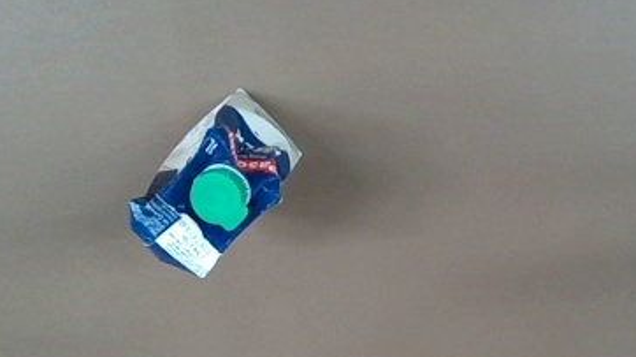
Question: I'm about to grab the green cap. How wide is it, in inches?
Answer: Close to 1.3in.

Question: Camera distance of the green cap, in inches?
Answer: Depth: 15.3in.

